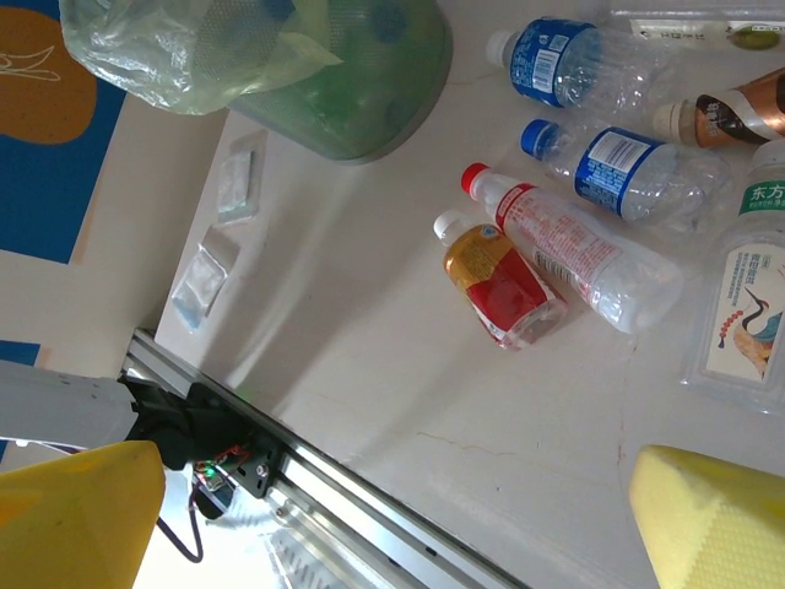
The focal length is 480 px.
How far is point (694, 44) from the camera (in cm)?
34.3
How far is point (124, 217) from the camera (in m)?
0.738
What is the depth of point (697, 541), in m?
0.076
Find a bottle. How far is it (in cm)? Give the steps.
Pixel: (626, 281)
Edge pixels: (547, 272), (587, 211)
Size in pixels = √((587 − 547)² + (272 − 211)²) = 73 px
Physical size ≈ 5.1 cm
Depth = focal length × physical size ÷ size in pixels = 480 × 5.1 ÷ 73 = 33.5 cm
